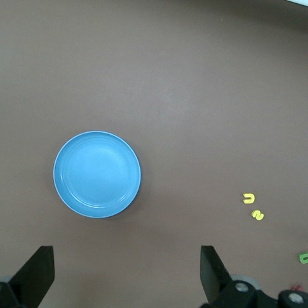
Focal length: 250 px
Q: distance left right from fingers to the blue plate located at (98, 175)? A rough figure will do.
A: Left 0.10 m
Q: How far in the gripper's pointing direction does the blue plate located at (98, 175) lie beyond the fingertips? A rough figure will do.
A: Approximately 0.42 m
